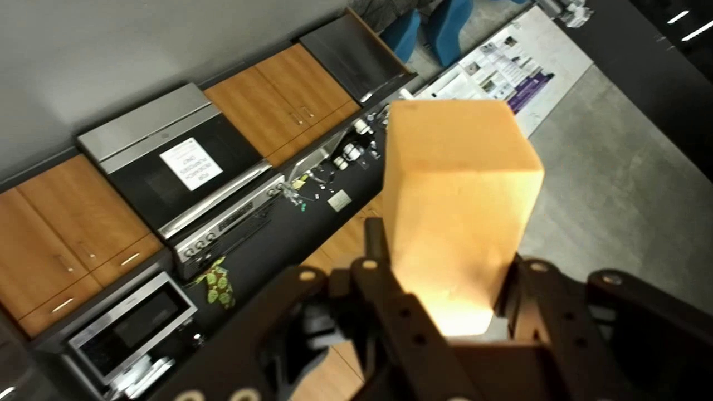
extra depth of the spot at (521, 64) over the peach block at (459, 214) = 4.7 meters
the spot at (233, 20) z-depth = 2.5 meters
